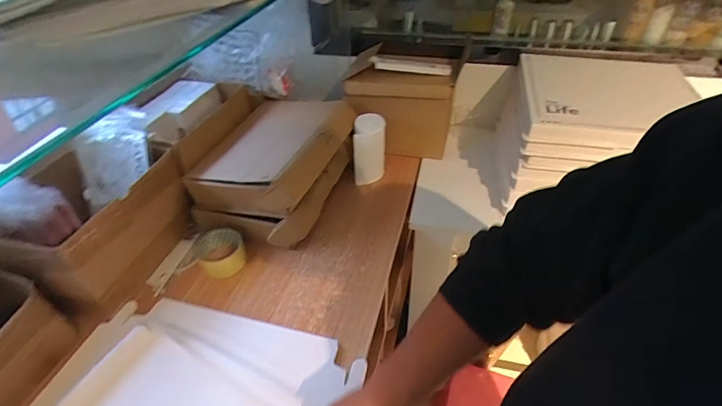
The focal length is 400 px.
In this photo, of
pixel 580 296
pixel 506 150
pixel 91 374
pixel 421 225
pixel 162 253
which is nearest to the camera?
pixel 580 296

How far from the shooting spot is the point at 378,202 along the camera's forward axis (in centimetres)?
88.2

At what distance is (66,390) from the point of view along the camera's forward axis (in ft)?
1.734

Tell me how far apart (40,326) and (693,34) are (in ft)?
4.423

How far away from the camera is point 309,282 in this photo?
27.95 inches

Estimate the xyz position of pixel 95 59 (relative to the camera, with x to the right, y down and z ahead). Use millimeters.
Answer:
(-299, -161, 452)

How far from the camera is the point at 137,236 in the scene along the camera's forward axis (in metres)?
0.657

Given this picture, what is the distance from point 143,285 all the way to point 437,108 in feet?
2.292

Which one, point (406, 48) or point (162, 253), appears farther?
point (406, 48)

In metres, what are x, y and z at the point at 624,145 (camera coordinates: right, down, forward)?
(0.462, -0.100, 0.706)

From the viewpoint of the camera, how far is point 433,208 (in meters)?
0.849

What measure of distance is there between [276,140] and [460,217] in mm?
412

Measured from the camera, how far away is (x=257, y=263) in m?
0.738

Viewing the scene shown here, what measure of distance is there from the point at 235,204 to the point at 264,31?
373 mm

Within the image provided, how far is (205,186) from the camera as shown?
2.370 ft

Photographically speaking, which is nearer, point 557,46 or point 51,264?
point 51,264

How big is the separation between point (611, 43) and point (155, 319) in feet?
3.729

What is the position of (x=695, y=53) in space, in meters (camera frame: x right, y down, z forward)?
(0.763, -0.342, 0.917)

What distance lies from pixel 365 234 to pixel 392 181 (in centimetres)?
26.5

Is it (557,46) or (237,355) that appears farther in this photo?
(557,46)

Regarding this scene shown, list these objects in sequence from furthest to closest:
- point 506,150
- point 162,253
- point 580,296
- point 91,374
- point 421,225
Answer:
point 506,150 > point 421,225 > point 162,253 > point 91,374 > point 580,296

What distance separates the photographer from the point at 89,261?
58.0 cm

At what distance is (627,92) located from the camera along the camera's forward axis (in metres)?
0.920
